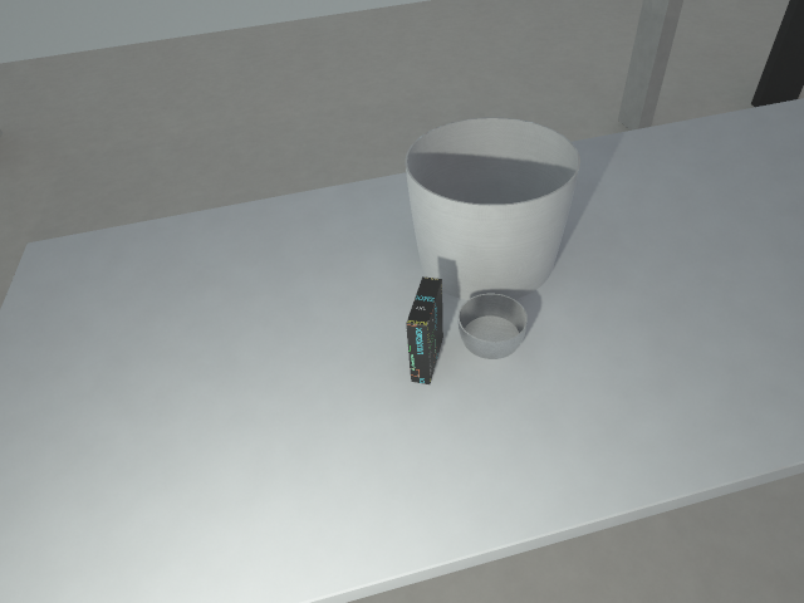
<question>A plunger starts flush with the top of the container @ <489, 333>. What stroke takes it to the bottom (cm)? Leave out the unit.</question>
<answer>3.8</answer>
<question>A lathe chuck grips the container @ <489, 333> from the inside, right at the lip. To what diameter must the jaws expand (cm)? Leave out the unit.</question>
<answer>8.9</answer>
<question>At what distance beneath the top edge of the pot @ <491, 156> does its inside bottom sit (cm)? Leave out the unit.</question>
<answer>18.0</answer>
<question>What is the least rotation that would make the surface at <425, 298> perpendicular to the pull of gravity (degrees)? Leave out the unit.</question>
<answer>0</answer>
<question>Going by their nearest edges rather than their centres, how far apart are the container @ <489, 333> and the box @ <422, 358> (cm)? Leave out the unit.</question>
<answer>2.0</answer>
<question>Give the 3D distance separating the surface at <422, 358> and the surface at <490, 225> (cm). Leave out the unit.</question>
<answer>19.3</answer>
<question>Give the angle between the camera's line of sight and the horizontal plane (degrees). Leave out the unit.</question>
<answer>44</answer>
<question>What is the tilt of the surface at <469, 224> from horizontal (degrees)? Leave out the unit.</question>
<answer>87</answer>
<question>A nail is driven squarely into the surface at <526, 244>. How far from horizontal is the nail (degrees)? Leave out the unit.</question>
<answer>4</answer>
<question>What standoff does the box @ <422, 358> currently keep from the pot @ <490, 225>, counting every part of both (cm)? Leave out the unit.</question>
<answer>7.3</answer>
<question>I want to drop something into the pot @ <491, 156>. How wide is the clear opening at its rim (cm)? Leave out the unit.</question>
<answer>23.7</answer>
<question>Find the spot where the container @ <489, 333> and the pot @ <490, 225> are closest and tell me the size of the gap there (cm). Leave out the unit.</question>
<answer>1.9</answer>
